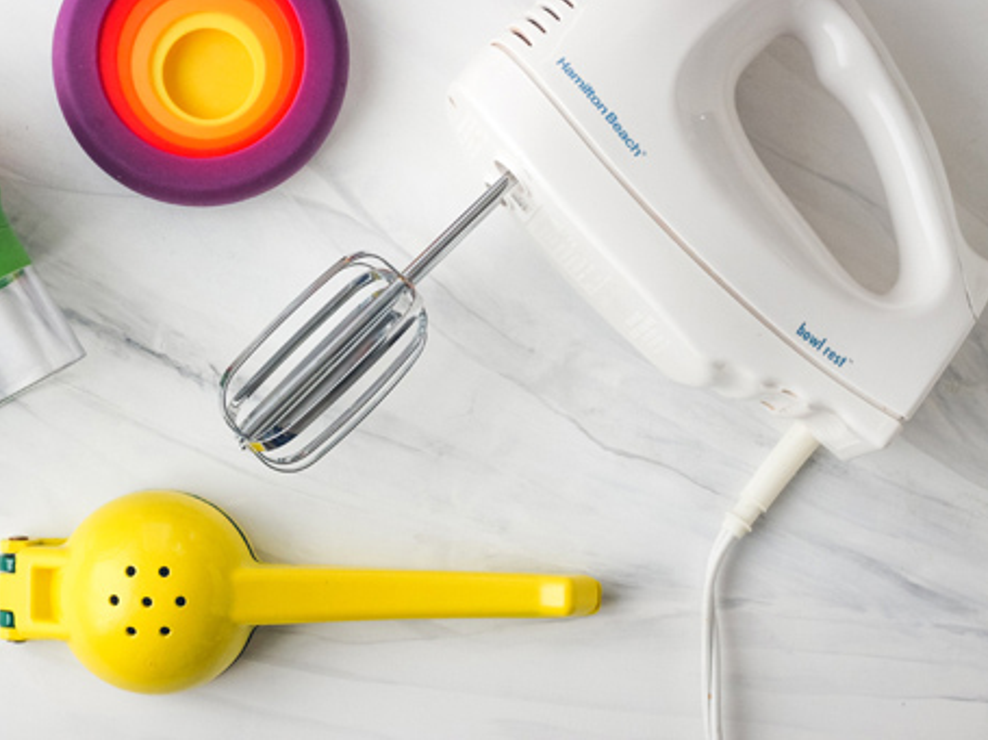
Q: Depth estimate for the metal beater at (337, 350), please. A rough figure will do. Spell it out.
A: five hundred ninety-eight millimetres
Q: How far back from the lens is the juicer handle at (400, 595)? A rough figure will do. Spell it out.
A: six hundred twenty millimetres
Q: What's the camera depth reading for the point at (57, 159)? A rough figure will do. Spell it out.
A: six hundred thirty-nine millimetres
